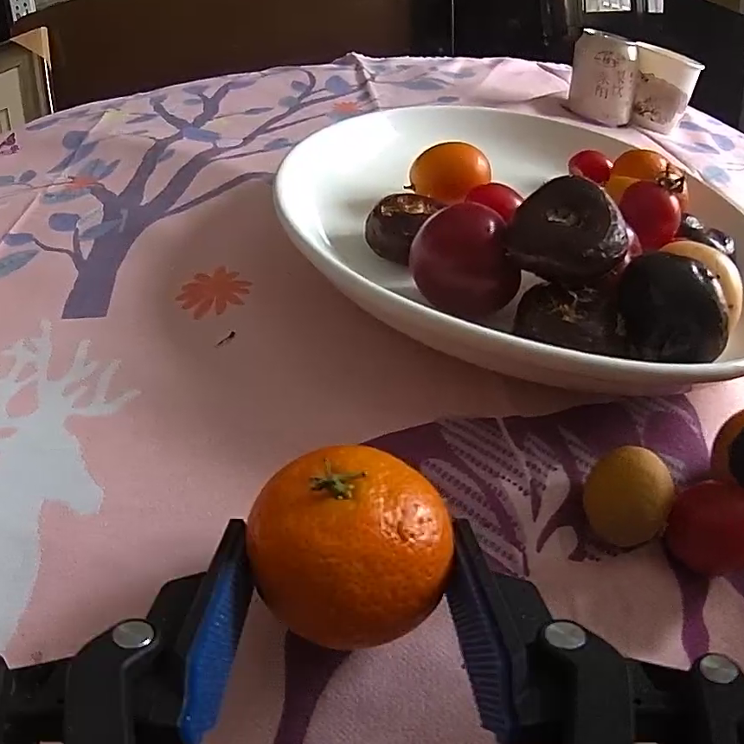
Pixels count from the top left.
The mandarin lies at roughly 97 mm from the camera.
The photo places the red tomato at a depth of 125 mm.
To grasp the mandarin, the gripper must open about 42 mm.
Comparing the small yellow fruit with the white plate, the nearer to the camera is the small yellow fruit.
